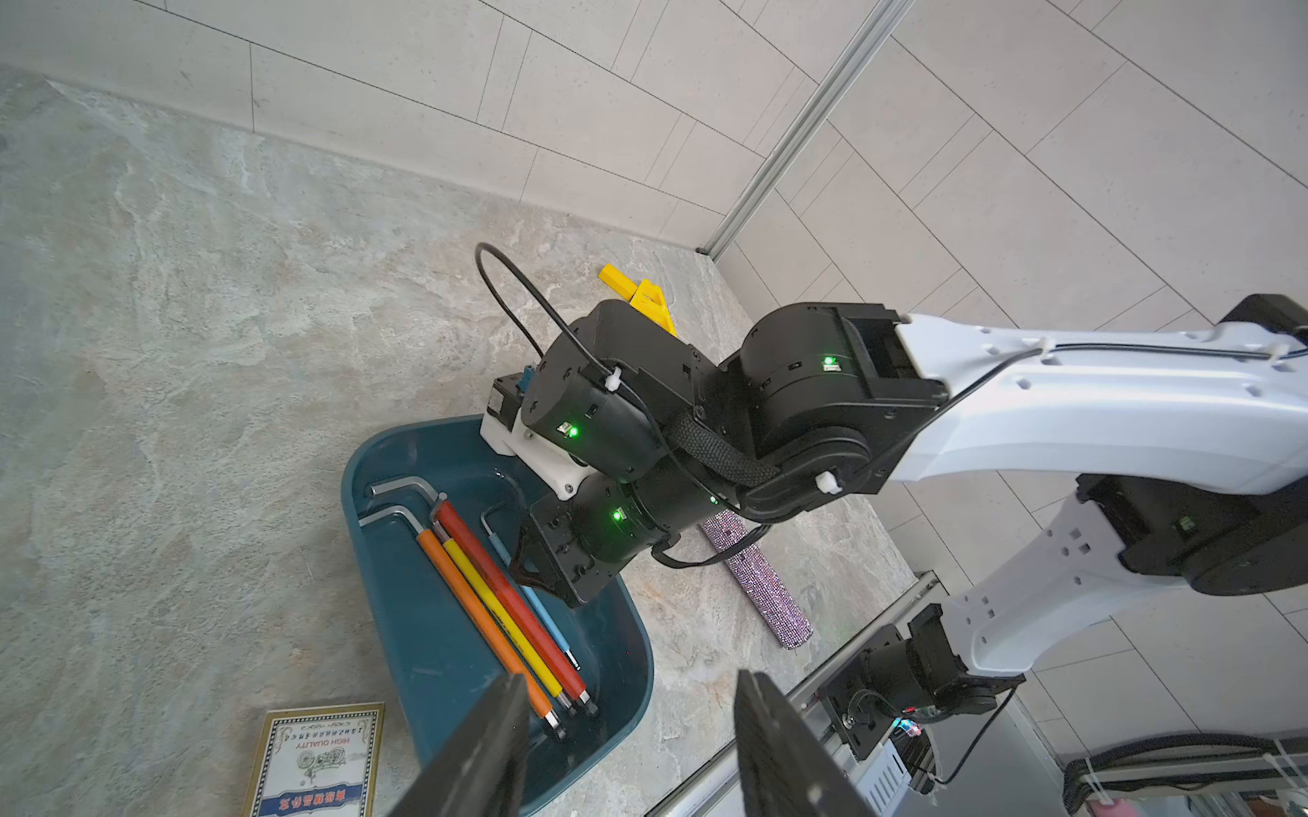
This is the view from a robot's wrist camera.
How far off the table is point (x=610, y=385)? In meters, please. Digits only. 0.228
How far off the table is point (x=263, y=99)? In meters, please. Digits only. 0.018
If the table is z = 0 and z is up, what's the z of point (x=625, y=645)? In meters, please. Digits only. 0.041
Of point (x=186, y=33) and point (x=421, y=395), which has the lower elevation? point (x=421, y=395)
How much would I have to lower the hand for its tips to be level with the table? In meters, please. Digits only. 0.268
